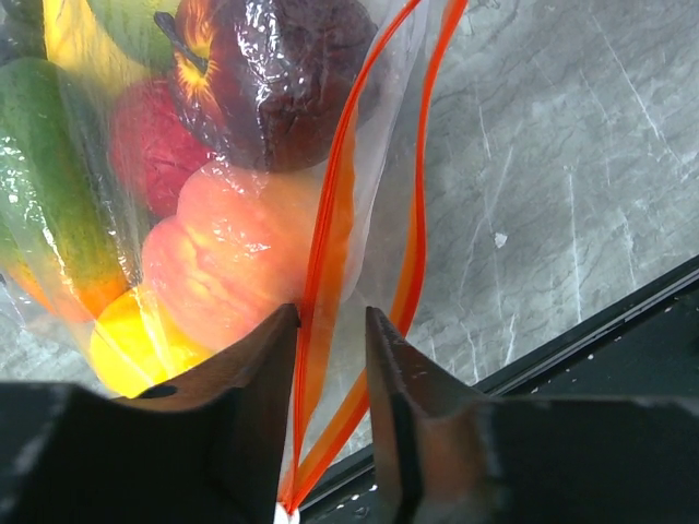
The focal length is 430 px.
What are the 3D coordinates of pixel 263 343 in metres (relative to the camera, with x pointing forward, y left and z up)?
(0.105, 0.021, -0.019)

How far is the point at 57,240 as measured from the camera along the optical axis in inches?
7.25

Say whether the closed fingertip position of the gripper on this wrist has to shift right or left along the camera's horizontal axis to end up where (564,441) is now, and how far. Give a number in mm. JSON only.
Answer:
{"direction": "right", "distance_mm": 22}

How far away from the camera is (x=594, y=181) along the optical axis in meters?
0.259

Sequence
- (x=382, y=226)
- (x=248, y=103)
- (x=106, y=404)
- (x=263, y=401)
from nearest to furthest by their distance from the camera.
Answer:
(x=106, y=404) < (x=263, y=401) < (x=248, y=103) < (x=382, y=226)

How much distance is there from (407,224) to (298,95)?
0.124m

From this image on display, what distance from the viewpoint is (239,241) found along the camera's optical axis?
152 millimetres

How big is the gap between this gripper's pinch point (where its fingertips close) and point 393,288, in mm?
114

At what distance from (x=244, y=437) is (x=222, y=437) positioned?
1.3cm

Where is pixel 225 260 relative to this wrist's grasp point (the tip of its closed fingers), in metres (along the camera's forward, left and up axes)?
(0.003, 0.038, 0.019)

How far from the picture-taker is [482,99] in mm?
250

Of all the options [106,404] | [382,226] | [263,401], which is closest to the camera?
[106,404]

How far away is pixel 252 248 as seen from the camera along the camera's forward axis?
152 mm

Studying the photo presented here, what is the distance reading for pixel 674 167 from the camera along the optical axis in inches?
10.28

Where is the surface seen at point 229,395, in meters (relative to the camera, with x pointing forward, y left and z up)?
(0.072, 0.020, -0.022)

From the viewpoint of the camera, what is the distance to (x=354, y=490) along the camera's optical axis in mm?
268

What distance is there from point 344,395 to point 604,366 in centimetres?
16.6

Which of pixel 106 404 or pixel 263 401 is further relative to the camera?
pixel 263 401

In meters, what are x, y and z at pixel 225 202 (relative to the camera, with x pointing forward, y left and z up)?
(0.153, 0.044, 0.022)

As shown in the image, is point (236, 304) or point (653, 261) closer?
point (236, 304)

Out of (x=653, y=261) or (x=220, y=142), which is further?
(x=653, y=261)

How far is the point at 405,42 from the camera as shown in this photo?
0.239m

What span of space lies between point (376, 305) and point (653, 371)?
0.607ft

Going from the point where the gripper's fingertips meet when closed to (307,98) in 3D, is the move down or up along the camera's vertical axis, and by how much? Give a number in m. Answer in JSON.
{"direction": "up", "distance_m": 0.076}

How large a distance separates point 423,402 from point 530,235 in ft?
0.709

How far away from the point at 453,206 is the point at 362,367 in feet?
0.367

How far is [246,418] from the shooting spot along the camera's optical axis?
0.244 ft
